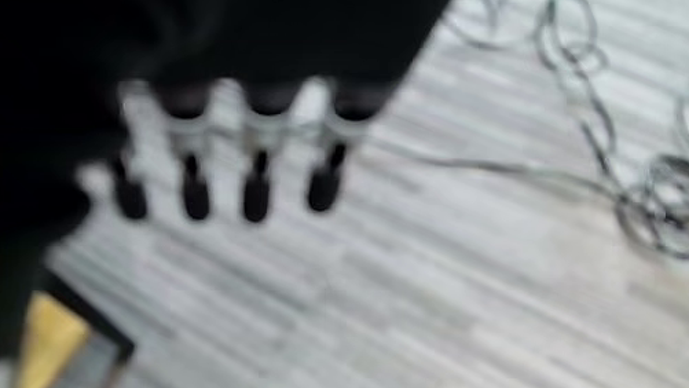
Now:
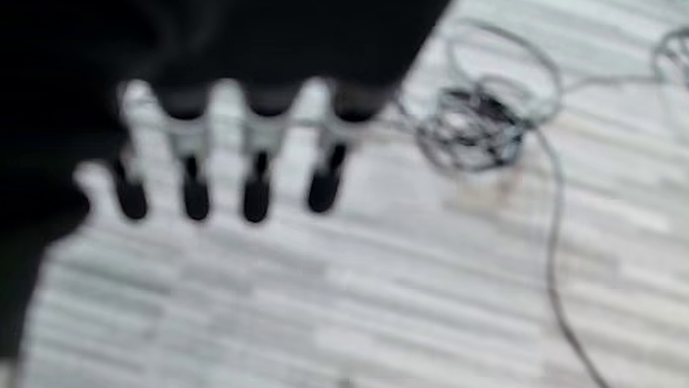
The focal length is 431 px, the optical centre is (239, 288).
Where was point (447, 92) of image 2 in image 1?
[665, 160]
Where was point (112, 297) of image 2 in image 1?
[253, 301]
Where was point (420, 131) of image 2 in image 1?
[622, 198]
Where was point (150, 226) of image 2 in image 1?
[301, 242]
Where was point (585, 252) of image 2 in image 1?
out of view
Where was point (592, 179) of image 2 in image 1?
out of view
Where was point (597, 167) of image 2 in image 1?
out of view
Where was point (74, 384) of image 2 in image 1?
[206, 370]
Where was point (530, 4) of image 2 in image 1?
out of view
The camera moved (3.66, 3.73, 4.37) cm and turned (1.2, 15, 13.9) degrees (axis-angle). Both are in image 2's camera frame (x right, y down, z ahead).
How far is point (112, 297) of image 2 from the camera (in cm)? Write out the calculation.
In image 1: (253, 301)
Lens distortion: small
Without the rotation = (253, 301) rotated by (-1.2, -15, -13.9) degrees = (143, 321)
Disparity in x = 143 − 112 = 31 px
Pixels from centre = 143 − 239 = -96 px
Depth = (focal length × move right − pixels from centre × move ahead) / disparity = (431 × 3.66 − (-96) × 4.37) / 31 = (1577.46 − (-419.52)) / 31 = 1996.98 / 31 = 64.4 cm
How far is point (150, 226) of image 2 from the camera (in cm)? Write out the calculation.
In image 1: (301, 242)
Lens distortion: small
Without the rotation = (301, 242) rotated by (-1.2, -15, -13.9) degrees = (177, 251)
Disparity in x = 177 − 150 = 27 px
Pixels from centre = 177 − 239 = -62 px
Depth = (focal length × move right − pixels from centre × move ahead) / disparity = (431 × 3.66 − (-62) × 4.37) / 27 = (1577.46 − (-270.94)) / 27 = 1848.4 / 27 = 68.5 cm
